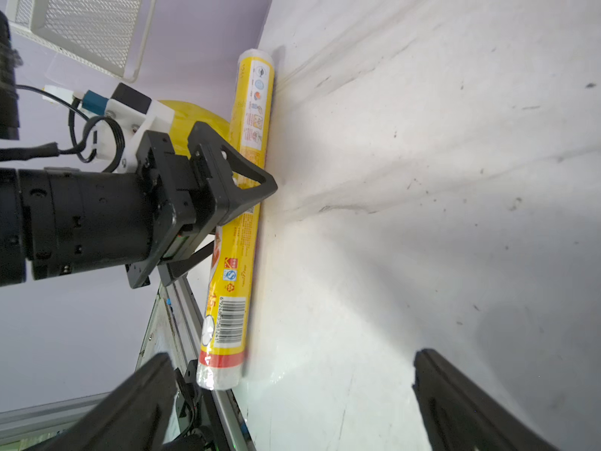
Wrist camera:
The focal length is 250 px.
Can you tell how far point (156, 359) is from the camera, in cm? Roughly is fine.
9 centimeters
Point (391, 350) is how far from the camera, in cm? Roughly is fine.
14 centimeters
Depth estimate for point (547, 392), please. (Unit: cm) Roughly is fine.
10 centimeters
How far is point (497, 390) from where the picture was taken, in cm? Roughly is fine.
11 centimeters
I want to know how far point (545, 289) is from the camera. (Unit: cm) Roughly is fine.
10 centimeters
